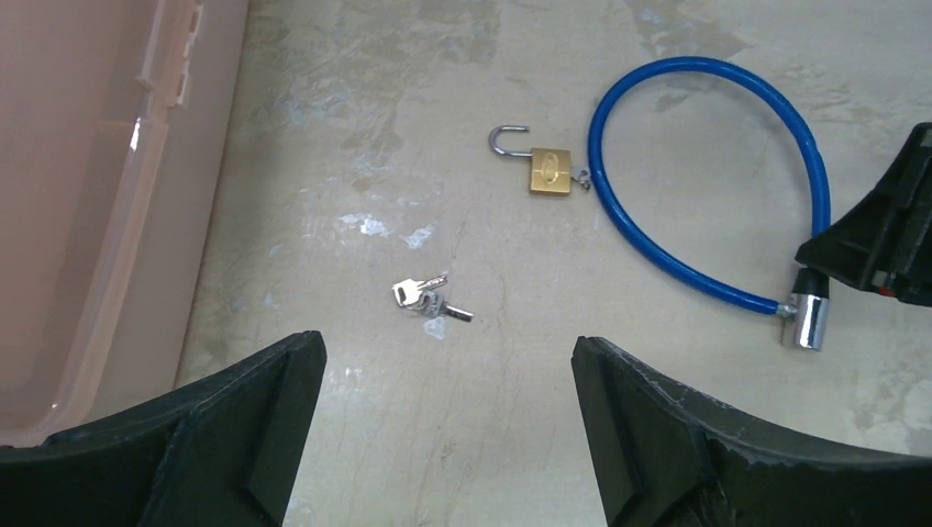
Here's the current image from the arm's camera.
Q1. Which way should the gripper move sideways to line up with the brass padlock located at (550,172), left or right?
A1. right

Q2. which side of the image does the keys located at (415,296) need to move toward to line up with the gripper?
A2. right

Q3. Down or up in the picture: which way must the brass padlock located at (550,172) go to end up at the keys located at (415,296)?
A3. down

